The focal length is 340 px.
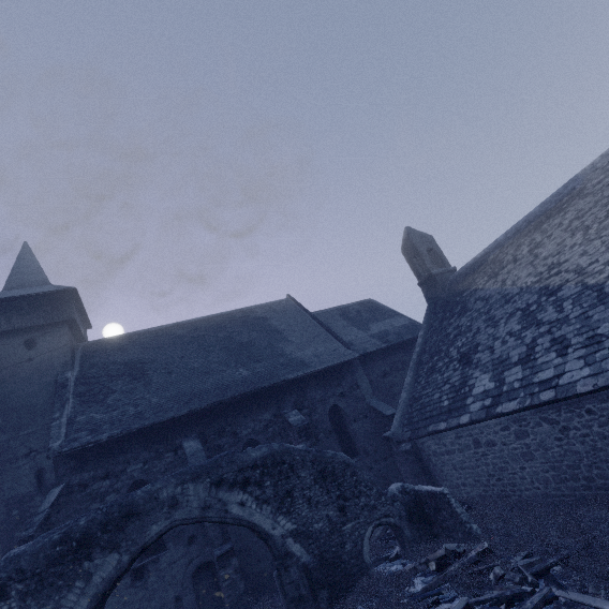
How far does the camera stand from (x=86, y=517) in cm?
851

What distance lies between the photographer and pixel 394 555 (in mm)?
10435

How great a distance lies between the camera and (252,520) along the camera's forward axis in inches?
364

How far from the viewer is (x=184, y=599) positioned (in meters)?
11.3

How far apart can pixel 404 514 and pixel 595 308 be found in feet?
25.8

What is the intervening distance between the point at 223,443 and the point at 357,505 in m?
6.35

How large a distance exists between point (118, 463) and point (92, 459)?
2.92 ft

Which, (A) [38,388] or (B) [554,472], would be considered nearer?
(B) [554,472]

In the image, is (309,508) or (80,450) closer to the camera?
(309,508)

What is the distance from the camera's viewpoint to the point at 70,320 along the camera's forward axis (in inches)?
664

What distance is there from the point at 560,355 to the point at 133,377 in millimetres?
16333

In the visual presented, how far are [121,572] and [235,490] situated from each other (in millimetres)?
3092

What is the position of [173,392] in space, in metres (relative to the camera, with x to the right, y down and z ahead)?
(-5.75, 3.91, 14.98)

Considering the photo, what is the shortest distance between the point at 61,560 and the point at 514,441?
40.3ft

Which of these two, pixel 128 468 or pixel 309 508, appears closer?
pixel 309 508

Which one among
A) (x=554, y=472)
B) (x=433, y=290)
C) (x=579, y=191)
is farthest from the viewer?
(x=433, y=290)

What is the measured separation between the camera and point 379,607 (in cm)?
767

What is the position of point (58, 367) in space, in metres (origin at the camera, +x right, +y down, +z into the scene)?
(-11.30, 2.92, 15.77)

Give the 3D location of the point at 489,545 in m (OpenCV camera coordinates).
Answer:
(4.61, 6.01, 8.34)

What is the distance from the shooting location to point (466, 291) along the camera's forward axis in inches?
628

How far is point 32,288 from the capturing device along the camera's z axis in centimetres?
1749

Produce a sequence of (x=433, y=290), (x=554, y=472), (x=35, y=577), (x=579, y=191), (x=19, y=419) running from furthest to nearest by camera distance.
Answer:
(x=433, y=290) > (x=19, y=419) > (x=579, y=191) > (x=554, y=472) > (x=35, y=577)

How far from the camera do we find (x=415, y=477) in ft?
45.0
